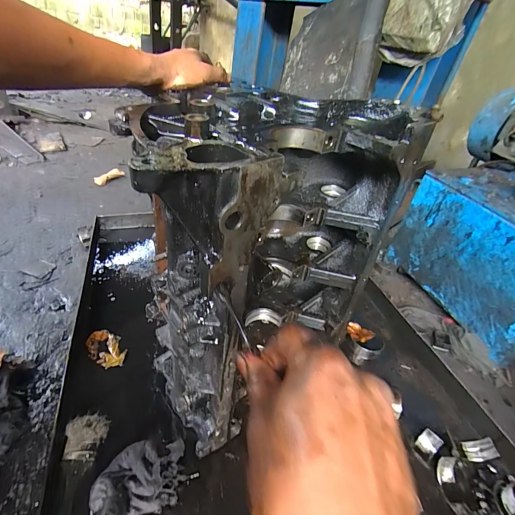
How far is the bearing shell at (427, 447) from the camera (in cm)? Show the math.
Opposite edges: (438, 434), (418, 456)
Physical size ≈ 4.7 cm
Size in the image = √((438 − 418)² + (456 − 434)²) = 30 px
Focal length ≈ 310 px
Depth = focal length × physical size ÷ size in the image = 310 × 4.7 ÷ 30 = 48.6 cm
